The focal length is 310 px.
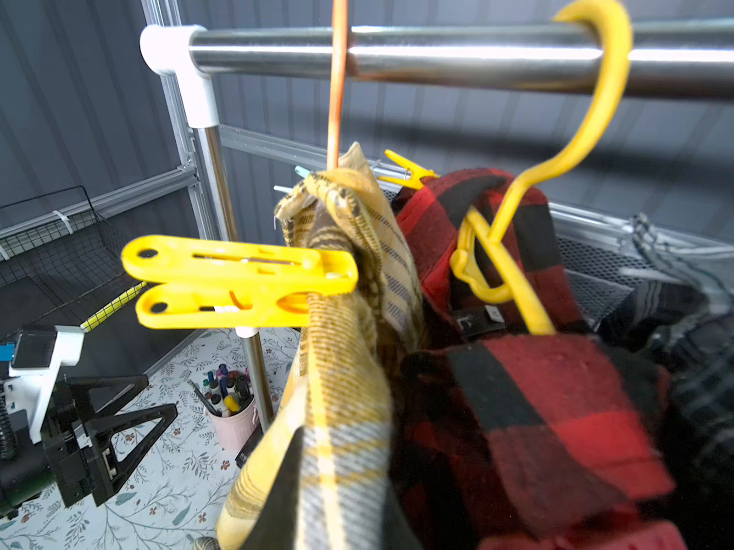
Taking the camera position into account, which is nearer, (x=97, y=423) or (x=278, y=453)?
(x=278, y=453)

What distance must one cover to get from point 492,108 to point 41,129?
0.662 metres

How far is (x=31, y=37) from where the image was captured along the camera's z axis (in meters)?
0.395

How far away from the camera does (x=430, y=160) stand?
449mm

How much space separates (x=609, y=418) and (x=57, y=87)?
2.380 feet

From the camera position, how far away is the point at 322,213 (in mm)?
109

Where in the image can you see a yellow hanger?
(570, 149)

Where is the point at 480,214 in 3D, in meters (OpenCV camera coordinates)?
(0.060, -0.031, 0.176)

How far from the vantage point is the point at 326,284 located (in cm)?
8.8

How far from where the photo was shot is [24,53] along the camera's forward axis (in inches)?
15.42

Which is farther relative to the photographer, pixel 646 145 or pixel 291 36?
pixel 646 145

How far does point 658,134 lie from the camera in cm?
33.9

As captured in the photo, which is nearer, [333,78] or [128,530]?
[333,78]

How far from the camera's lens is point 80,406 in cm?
28.2

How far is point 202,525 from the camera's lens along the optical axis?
1.613 feet

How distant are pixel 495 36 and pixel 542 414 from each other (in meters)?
0.122

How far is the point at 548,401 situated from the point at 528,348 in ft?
0.062

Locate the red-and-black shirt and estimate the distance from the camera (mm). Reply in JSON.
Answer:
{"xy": [528, 404], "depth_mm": 99}

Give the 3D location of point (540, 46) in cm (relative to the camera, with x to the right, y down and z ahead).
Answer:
(6.0, -7.5, 11.4)
